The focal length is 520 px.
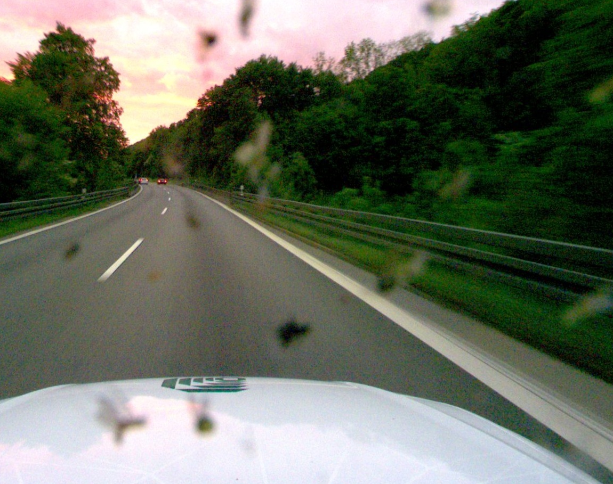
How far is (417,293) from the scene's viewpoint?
7.82m

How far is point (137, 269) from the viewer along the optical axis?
9123 millimetres

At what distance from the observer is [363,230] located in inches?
436

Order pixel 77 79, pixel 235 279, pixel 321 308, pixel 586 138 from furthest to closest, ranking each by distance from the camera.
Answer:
pixel 77 79 → pixel 586 138 → pixel 235 279 → pixel 321 308

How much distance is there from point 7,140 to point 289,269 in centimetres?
1997

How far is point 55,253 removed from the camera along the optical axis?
11.1 meters

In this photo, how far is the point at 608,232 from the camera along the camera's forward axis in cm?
2428

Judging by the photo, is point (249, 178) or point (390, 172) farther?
point (390, 172)

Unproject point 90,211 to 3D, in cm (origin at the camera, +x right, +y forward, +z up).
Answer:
(-1232, 2772, 160)

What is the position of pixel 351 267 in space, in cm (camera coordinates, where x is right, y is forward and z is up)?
(73, 1005, -43)

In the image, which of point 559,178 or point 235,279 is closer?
point 235,279

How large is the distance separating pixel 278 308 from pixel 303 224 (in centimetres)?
921

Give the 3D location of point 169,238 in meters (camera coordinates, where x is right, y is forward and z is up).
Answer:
(-3.95, 14.41, 0.06)

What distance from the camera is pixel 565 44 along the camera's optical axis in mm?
25258

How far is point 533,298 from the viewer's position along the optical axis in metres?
6.26

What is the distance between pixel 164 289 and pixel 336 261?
417 centimetres

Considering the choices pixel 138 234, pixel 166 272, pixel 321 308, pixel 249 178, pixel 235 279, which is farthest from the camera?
pixel 249 178

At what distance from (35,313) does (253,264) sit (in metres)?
4.62

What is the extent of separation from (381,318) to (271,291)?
184 cm

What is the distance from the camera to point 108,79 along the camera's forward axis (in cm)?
5179

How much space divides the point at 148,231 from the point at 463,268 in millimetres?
11586

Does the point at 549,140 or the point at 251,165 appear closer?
the point at 549,140

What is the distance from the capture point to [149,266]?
30.9 feet
